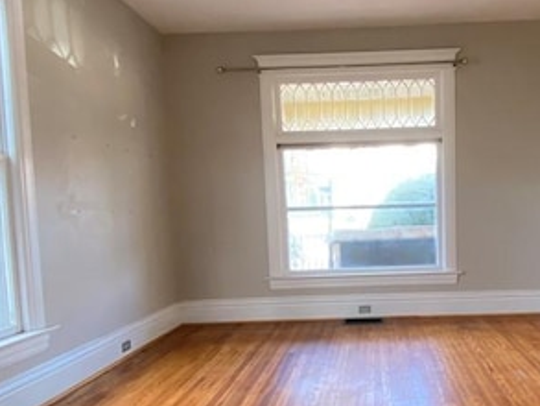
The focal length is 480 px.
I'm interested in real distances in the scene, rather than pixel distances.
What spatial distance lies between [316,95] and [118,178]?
1.89m

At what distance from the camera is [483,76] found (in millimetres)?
4245

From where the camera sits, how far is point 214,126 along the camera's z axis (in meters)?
4.81

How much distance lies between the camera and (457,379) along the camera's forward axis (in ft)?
8.75

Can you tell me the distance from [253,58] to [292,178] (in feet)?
3.77

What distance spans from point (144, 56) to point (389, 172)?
236cm

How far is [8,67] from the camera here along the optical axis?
9.45 ft

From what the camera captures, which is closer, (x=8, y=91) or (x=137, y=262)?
(x=8, y=91)

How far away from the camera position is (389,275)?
442 centimetres

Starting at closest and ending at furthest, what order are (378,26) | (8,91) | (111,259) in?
(8,91) < (111,259) < (378,26)

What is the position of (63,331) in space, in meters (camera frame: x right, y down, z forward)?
(-1.19, 0.79, 3.12)

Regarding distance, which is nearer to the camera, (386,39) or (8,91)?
(8,91)

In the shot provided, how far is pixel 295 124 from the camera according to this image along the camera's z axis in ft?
15.2

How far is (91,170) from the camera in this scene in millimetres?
3561

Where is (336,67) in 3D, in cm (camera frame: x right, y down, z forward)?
(66, -124, 452)

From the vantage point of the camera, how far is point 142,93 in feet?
14.5

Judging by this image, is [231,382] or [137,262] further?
[137,262]

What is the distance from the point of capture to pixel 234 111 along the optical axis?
476 centimetres

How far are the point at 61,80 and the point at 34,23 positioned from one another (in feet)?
1.09

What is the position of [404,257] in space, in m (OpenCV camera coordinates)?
(1.34, 0.53, 4.45)

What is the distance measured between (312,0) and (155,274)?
262cm

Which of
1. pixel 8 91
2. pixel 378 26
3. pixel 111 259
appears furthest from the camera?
pixel 378 26

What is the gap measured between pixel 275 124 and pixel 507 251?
252cm
